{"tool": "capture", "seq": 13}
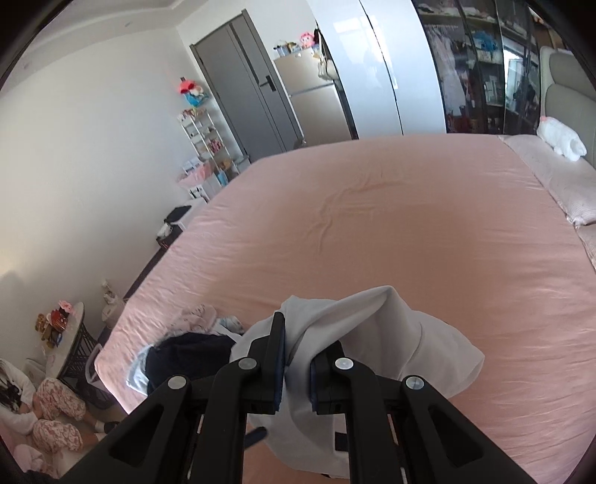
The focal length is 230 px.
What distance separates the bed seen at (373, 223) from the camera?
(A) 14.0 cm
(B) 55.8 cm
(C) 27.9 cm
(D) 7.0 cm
B

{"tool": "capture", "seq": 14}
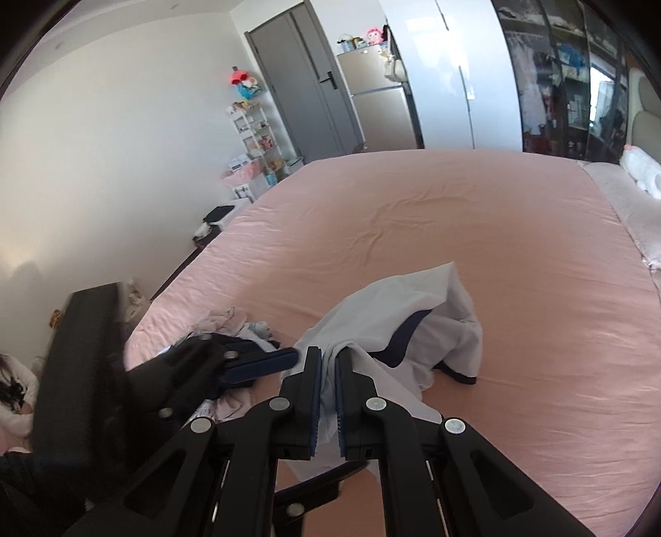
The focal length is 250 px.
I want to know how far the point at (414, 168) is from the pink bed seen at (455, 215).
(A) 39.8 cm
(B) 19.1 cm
A

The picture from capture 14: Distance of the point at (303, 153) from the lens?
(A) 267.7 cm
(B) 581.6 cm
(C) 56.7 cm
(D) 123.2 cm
A

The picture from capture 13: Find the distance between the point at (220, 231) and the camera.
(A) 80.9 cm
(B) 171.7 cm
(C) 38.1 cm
A

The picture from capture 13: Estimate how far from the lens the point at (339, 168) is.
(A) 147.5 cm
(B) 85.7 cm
B

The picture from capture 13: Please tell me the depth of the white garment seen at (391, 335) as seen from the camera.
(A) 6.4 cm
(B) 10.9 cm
B

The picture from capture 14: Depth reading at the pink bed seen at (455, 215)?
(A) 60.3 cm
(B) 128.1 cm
A

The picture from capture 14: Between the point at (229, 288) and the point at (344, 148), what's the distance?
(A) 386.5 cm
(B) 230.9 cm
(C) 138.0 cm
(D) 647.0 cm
B

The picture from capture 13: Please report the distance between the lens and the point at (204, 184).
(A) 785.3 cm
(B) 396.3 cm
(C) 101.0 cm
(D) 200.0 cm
D

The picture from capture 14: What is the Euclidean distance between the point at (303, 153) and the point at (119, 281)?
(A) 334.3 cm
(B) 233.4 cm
B

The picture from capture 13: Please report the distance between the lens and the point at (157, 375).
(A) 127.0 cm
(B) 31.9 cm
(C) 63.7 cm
B

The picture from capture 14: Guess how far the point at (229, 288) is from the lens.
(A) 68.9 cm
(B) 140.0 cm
A

